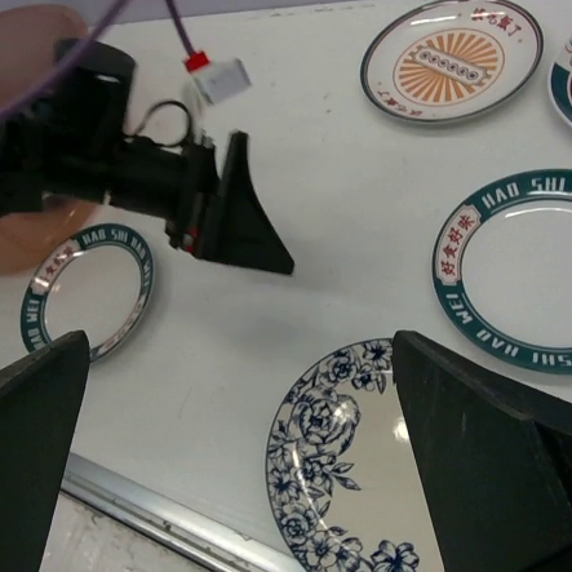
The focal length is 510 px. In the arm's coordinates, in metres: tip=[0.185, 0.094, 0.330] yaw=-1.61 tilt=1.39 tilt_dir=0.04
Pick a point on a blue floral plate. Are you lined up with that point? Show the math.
Blue floral plate: pixel (345, 491)
Going straight down, the gripper lands at: (398, 485)
Offset right in the picture ≈ -0.045 m
Offset up in the picture ≈ -0.003 m
Picture right, in the arm's axes = (cos(yaw), sin(yaw)) = (cos(-1.61), sin(-1.61)) = (-0.039, -0.999)
Picture up, in the arm's axes = (-sin(yaw), cos(yaw)) = (0.999, -0.039)
Move = offset right · picture right + offset up · picture up = -0.045 · (-0.039, -0.999) + (-0.003) · (0.999, -0.039) = (-0.001, 0.045) m
New position = tip + move = (0.185, 0.094) + (-0.001, 0.045) = (0.184, 0.139) m
Distance to move = √((-0.001)² + 0.045²) = 0.045 m
Lined up (within 0.02 m)? 0.045 ≥ 0.02, so no
